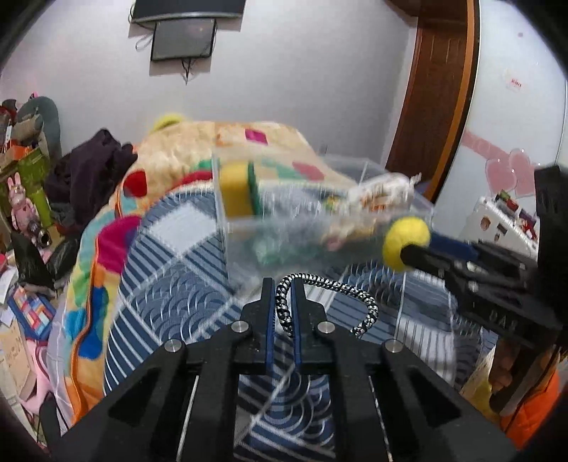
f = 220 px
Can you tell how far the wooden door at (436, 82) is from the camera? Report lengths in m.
1.289

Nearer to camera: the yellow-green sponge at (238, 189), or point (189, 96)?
yellow-green sponge at (238, 189)

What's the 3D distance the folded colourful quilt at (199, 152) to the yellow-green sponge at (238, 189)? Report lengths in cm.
53.2

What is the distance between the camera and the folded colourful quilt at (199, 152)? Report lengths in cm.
60.8

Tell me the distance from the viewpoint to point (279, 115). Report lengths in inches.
59.1

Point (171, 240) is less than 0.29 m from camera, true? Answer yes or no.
Yes.

